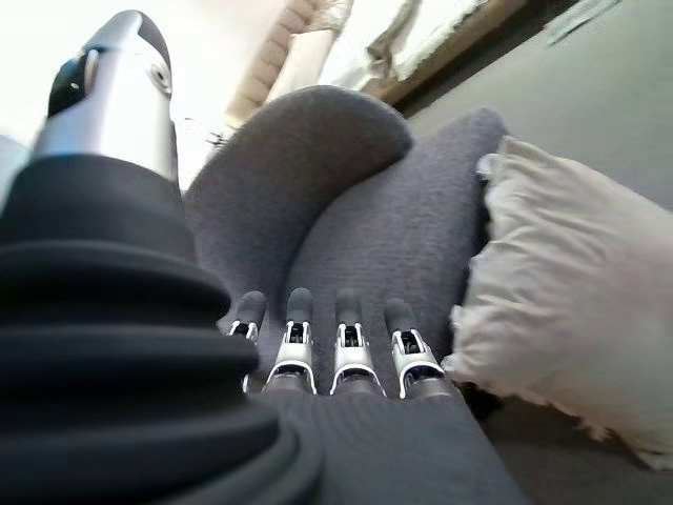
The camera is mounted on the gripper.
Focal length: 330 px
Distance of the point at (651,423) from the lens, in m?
0.430
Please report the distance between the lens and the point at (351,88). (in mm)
1866
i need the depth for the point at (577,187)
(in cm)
47.3
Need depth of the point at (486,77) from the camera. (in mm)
1303
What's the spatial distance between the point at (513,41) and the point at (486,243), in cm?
112.3
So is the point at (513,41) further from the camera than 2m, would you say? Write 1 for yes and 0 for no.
0
